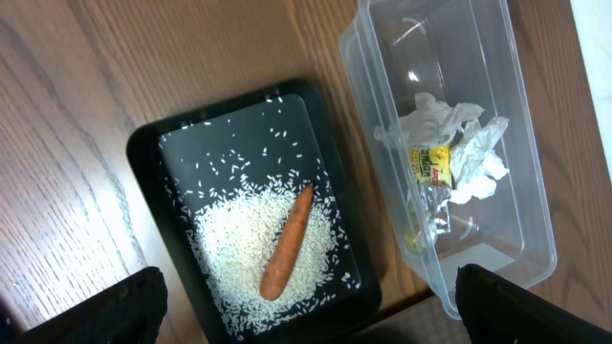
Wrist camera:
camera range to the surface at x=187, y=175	32 centimetres.
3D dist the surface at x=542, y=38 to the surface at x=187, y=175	46 centimetres.
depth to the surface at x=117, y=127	30 centimetres.
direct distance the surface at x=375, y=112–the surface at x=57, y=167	32 centimetres.
